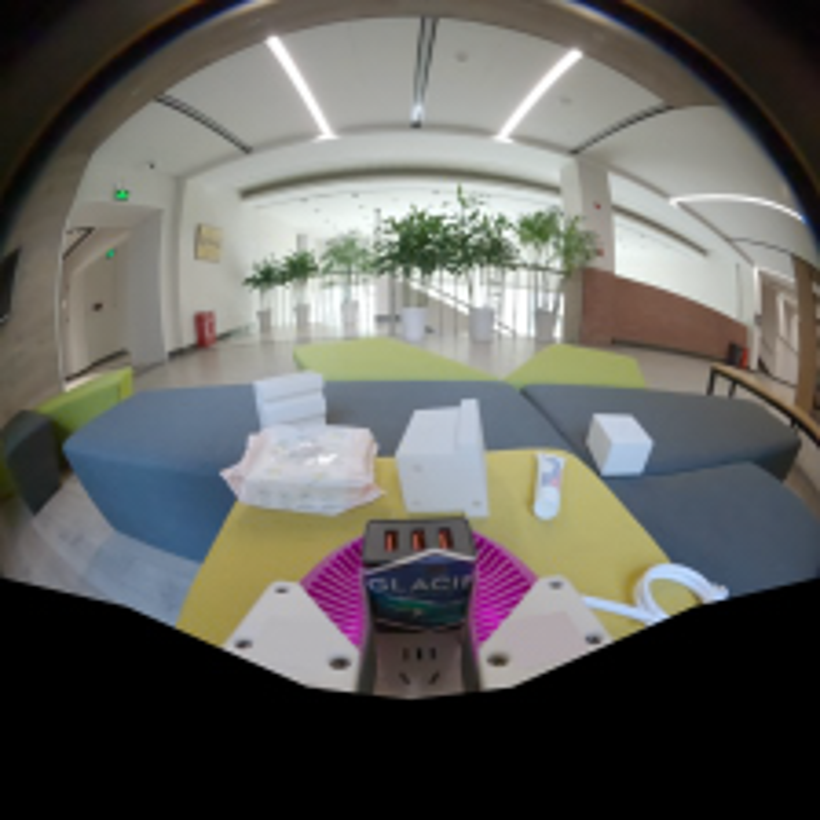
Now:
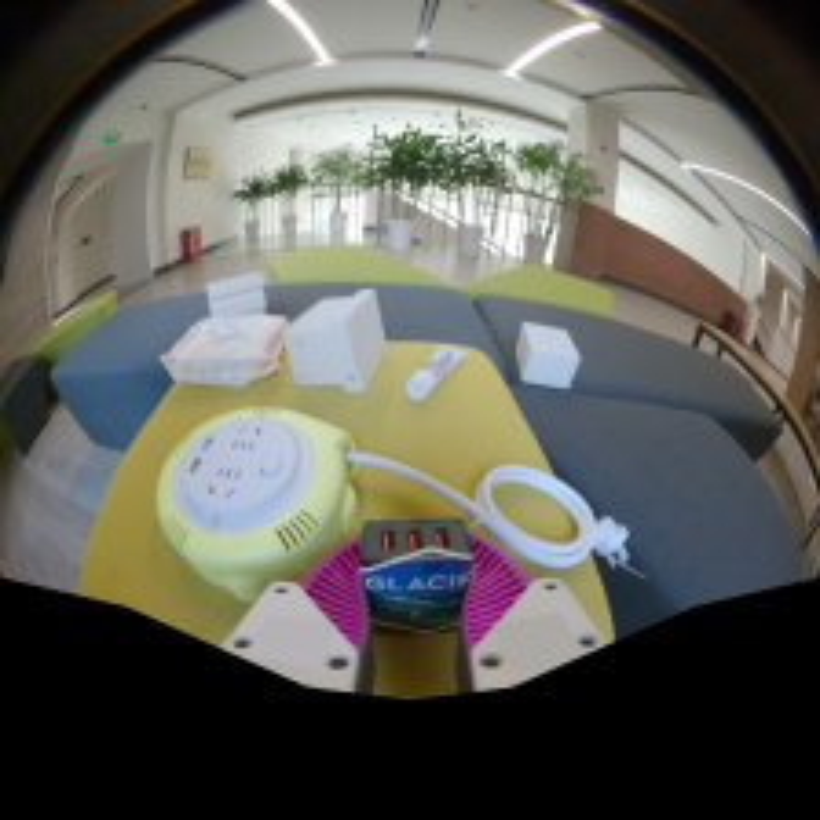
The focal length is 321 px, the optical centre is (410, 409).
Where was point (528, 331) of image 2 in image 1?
[602, 423]
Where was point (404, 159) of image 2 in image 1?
[413, 243]
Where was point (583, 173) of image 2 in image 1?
[583, 237]
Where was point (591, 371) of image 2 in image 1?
[658, 451]
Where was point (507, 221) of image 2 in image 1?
[514, 299]
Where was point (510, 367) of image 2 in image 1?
[588, 461]
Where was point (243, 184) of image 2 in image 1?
[254, 271]
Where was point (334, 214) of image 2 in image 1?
[345, 303]
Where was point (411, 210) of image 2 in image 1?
[422, 297]
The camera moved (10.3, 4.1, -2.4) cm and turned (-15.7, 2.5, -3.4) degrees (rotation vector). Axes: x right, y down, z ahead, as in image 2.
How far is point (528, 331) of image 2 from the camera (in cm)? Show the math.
Same point in image 1: (602, 423)
Lens distortion: too large to triangulate
Depth ≈ 48.2 cm
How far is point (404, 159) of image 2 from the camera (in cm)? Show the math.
Same point in image 1: (413, 243)
Lens distortion: too large to triangulate
Depth ≈ 283.2 cm
